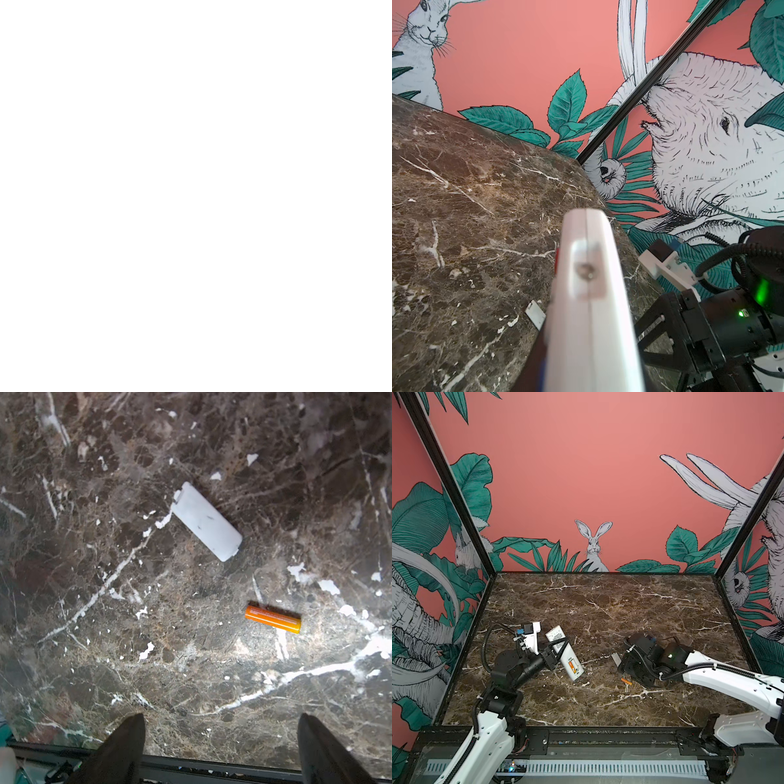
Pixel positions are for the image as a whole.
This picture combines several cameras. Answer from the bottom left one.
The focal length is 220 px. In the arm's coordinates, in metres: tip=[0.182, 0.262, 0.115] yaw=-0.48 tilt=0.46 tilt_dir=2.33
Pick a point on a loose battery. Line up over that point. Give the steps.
Loose battery: pixel (273, 619)
Where the gripper would land: (269, 628)
Error right in the image ~ 0.002 m
Error up in the image ~ 0.008 m
Image right, in the arm's axes = (cos(yaw), sin(yaw)) = (cos(-0.48), sin(-0.48)) = (0.887, -0.462)
Image up, in the arm's axes = (-sin(yaw), cos(yaw)) = (0.462, 0.887)
Move = error right * image right + error up * image up = 0.002 * (0.887, -0.462) + 0.008 * (0.462, 0.887) = (0.005, 0.006) m
Goal = tip + move = (0.182, 0.262) + (0.005, 0.006) = (0.187, 0.268) m
Distance to move = sqrt(0.005**2 + 0.006**2) = 0.008 m
Lined up already (within 0.02 m)? 0.008 < 0.02, so yes
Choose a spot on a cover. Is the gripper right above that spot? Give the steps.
Cover: pixel (206, 521)
Where the gripper would land: (269, 628)
Error right in the image ~ -0.054 m
Error up in the image ~ 0.076 m
Image right, in the arm's axes = (cos(yaw), sin(yaw)) = (cos(-0.48), sin(-0.48)) = (0.887, -0.462)
Image up, in the arm's axes = (-sin(yaw), cos(yaw)) = (0.462, 0.887)
Move = error right * image right + error up * image up = -0.054 * (0.887, -0.462) + 0.076 * (0.462, 0.887) = (-0.013, 0.092) m
Goal = tip + move = (0.182, 0.262) + (-0.013, 0.092) = (0.169, 0.354) m
Distance to move = sqrt((-0.013)**2 + 0.092**2) = 0.093 m
Lined up (within 0.02 m)? 0.093 >= 0.02, so no
